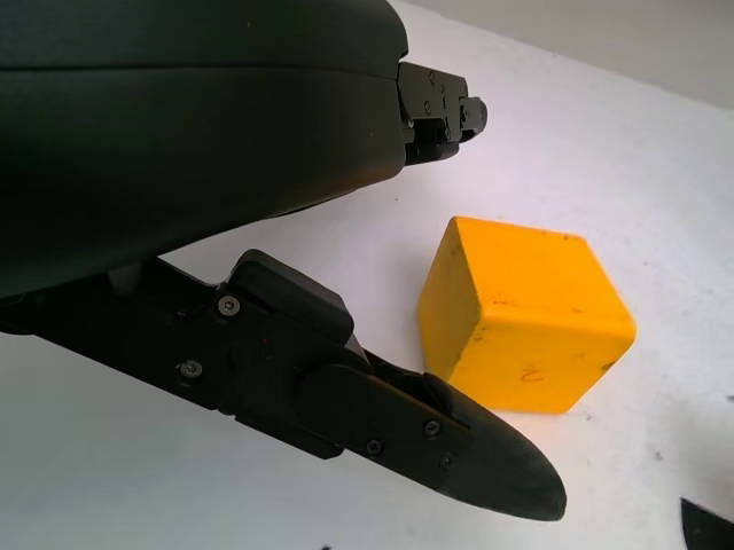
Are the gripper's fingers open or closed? Open
Measure the yellow block located at [522, 316] to the spot at pixel [158, 512], straight line. Approximately 99 millimetres.
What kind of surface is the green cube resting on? The cube is yellow-orange, not green; it's on a white surface.
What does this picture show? A black robotic gripper is next to a yellow-orange cube on a white surface.
distance from camera to the yellow block located at [522, 316]? About 110 millimetres from the camera.
